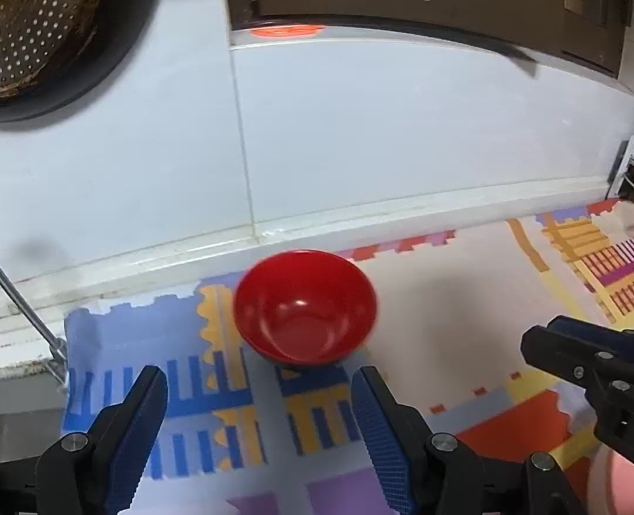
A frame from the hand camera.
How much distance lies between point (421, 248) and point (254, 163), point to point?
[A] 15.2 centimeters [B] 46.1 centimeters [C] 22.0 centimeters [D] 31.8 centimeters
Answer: C
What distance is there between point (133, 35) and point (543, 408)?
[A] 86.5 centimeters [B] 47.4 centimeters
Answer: B
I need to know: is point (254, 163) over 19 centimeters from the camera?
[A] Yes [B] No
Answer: A
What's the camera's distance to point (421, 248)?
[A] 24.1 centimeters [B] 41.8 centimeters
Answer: B
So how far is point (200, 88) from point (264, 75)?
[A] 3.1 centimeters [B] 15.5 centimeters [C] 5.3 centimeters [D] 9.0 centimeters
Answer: C
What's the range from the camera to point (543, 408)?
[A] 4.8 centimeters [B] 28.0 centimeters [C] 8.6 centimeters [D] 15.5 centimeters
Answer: B
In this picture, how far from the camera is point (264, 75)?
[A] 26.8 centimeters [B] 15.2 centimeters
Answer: A
